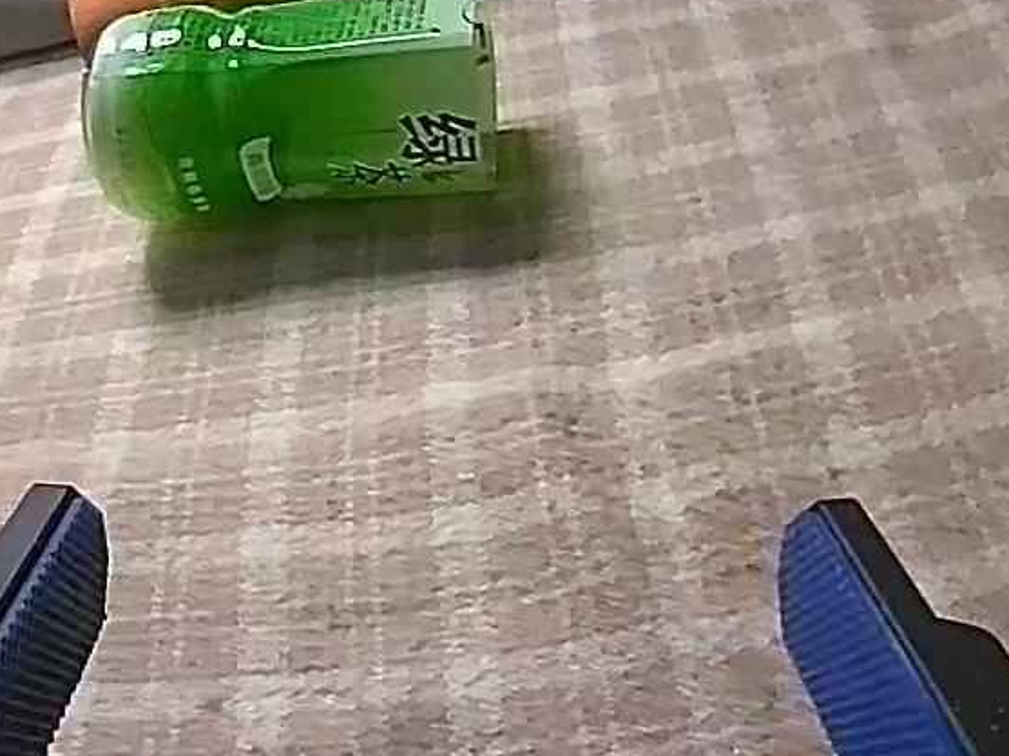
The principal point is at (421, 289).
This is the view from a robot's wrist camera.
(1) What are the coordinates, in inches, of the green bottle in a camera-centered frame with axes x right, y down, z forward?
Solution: (-1.2, -1.3, 12.3)
